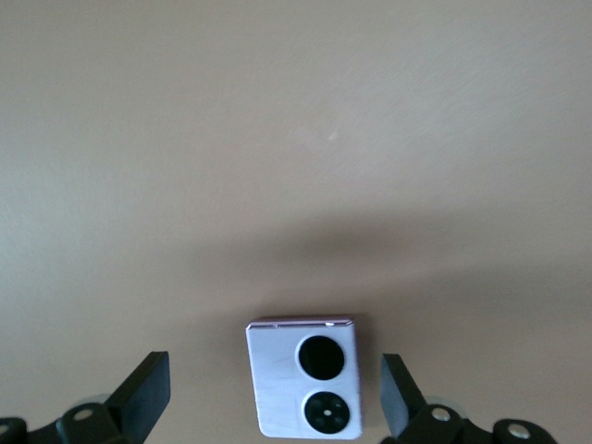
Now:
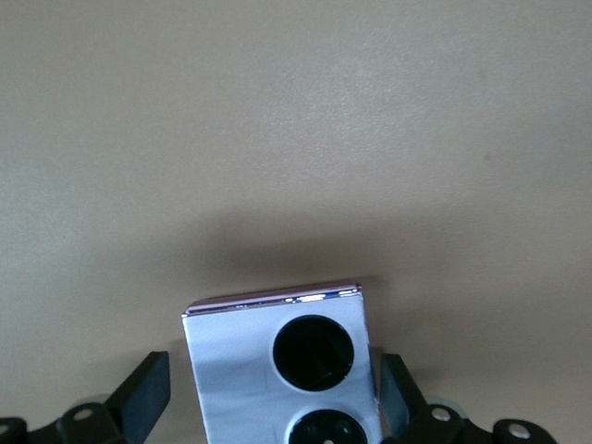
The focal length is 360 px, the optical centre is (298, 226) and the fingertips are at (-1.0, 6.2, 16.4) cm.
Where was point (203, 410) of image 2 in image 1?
[254, 384]
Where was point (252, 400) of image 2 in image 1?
[283, 382]
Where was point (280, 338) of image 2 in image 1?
[302, 347]
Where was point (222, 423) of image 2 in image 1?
[265, 393]
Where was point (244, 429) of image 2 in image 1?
[278, 398]
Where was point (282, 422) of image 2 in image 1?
[300, 396]
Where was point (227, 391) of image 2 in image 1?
[269, 375]
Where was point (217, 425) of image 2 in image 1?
[262, 394]
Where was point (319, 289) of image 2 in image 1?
[327, 319]
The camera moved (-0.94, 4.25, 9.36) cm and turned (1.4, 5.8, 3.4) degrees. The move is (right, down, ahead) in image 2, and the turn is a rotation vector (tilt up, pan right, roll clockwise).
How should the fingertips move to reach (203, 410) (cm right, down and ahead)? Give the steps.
Same point in image 1: (254, 384)
Lens distortion: small
Without the rotation = (254, 384) rotated by (-1.4, -5.8, -3.4) degrees = (226, 401)
Disparity in x = 226 − 203 = 23 px
Pixels from centre = 226 − 298 = -72 px
Depth = (focal length × move right − pixels from centre × move ahead) ÷ disparity = (360 × (-0.94) − (-72) × 9.36) ÷ 23 = (-338.4 − (-673.92)) ÷ 23 = 335.52 ÷ 23 = 14.6 cm
Right of the camera = (x − centre x) × depth ÷ focal length = (203 − 298) × 14.6 ÷ 360 = -3.9 cm
Down from the camera = (y − centre y) × depth ÷ focal length = (410 − 226) × 14.6 ÷ 360 = 7.5 cm
Offset = (right, down, depth) − fingertips = (-3.9, 7.5, 14.6) − (-1.0, 6.2, 16.4) = (-2.9, 1.3, -1.8) cm
Between the fingers? maybe
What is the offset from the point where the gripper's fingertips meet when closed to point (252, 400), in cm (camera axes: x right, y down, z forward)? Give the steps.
Same point in image 1: (283, 382)
Lens distortion: small
Without the rotation = (283, 382) rotated by (-1.4, -5.8, -3.4) degrees = (256, 396)
Disparity in x = 256 − 252 = 4 px, too small to triangulate
Estimated depth ≈ 14.4 cm
Right of the camera ≈ -1.9 cm
Down from the camera ≈ 7.1 cm
Offset = (right, down, depth) − fingertips = (-1.9, 7.1, 14.4) − (-1.0, 6.2, 16.4) = (-0.9, 0.9, -2.0) cm
Between the fingers? yes
